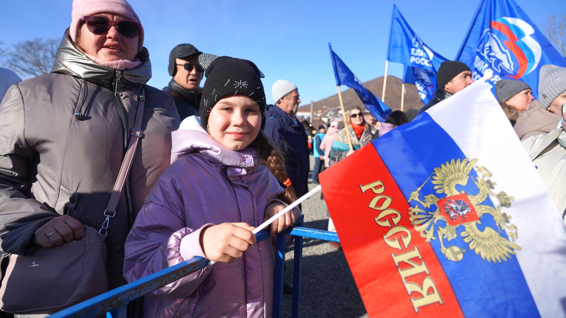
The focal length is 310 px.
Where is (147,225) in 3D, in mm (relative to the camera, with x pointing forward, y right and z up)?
(1175, -518, -255)

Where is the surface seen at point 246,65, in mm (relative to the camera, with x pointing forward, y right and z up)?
(1566, -185, 473)

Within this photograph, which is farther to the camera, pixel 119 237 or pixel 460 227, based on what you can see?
pixel 119 237

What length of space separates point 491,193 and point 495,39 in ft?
19.0

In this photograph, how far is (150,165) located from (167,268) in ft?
2.60

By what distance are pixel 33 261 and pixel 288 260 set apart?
150 inches

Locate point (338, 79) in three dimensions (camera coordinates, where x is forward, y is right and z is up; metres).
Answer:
(5.39, 0.97, 1.38)

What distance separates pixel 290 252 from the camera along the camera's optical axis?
5.10 m

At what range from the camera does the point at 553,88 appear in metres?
2.45

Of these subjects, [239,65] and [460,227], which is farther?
[239,65]

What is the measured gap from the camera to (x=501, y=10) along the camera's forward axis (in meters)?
5.51

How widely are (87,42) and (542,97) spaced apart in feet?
10.9

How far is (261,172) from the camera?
5.21 ft

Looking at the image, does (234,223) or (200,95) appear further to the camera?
(200,95)

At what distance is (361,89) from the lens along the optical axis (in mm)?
5789

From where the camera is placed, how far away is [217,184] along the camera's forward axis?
54.4 inches

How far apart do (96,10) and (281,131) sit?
250 centimetres

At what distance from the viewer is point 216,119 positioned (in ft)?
4.87

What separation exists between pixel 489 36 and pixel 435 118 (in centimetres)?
567

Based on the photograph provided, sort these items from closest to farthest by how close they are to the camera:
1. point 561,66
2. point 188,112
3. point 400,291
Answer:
point 400,291
point 188,112
point 561,66

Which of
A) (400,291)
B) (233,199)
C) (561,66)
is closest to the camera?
(400,291)

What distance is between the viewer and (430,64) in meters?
6.40

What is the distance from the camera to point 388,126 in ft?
18.3
